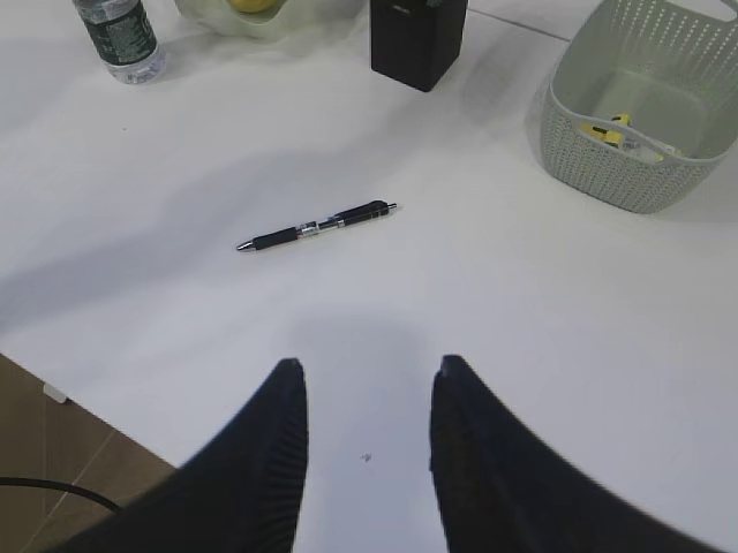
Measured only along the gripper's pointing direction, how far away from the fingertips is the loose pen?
37.0 centimetres

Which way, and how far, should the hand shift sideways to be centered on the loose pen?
Left 3.7 centimetres

